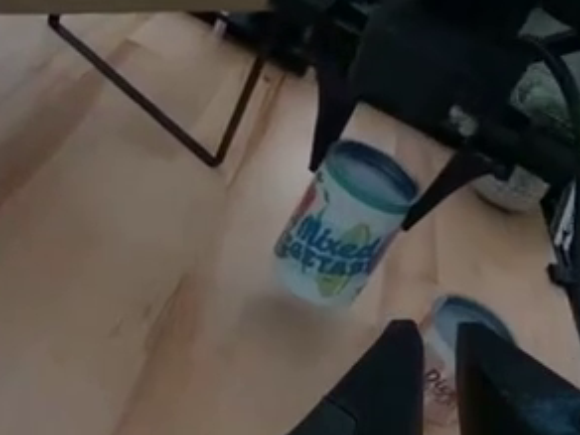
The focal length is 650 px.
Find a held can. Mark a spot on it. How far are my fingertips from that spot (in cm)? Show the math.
Where the fingertips would meet: pixel (447, 356), depth ≈ 11.0 cm
Held can: pixel (338, 225), depth ≈ 36.6 cm
Forward = object depth - fingertip depth = 36.6 - 11.0 = 25.6 cm
Right of the fingertips ≈ -3.8 cm
Down from the fingertips ≈ -2.9 cm
Distance = √(forward² + right² + down²) = √(25.6² + (-3.8)² + (-2.9)²) = 26.0 cm
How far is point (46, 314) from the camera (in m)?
0.332
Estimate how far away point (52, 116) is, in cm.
44.9
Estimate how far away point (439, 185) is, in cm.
36.0
